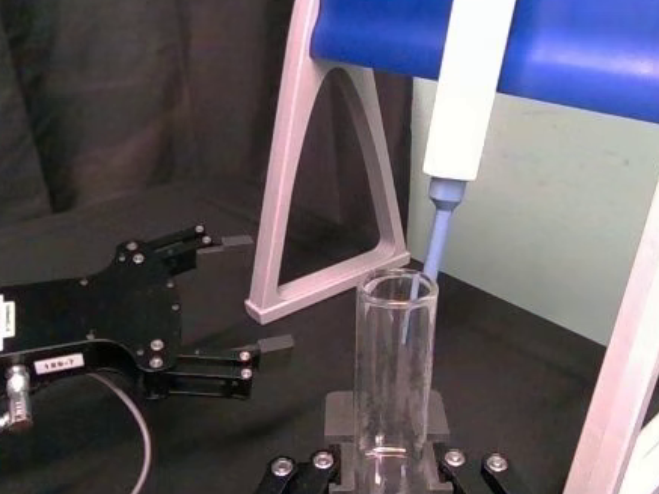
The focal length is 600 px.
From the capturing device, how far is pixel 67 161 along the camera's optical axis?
2.249ft

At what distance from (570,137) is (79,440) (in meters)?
0.632

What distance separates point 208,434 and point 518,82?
0.276 metres

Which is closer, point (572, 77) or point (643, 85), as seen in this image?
point (643, 85)

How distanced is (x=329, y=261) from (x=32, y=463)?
30.5 centimetres

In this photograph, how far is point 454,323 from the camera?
47.8cm

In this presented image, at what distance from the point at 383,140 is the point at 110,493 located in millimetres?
323

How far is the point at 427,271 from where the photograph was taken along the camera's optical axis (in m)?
0.328

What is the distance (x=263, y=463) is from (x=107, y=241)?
1.172ft

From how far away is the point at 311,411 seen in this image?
395 millimetres

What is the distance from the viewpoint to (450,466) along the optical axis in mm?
141

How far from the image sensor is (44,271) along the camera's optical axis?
572mm

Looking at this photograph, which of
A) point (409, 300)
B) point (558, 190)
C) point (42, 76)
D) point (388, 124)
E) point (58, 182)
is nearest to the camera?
point (409, 300)

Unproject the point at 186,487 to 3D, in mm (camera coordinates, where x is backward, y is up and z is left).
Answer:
(-342, -136, 81)

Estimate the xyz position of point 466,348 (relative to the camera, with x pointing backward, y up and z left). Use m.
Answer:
(-0.450, -0.077, -0.104)

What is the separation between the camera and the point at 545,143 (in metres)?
0.760

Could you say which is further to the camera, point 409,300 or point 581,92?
point 581,92

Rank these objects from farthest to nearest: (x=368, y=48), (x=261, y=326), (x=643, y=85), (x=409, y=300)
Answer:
(x=261, y=326)
(x=368, y=48)
(x=643, y=85)
(x=409, y=300)

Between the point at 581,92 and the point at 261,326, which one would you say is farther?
the point at 261,326

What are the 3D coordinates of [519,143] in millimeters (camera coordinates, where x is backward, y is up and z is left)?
(-789, 139, -256)

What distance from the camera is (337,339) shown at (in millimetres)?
466

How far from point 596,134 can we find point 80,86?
0.604 m

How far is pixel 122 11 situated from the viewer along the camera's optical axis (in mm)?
652
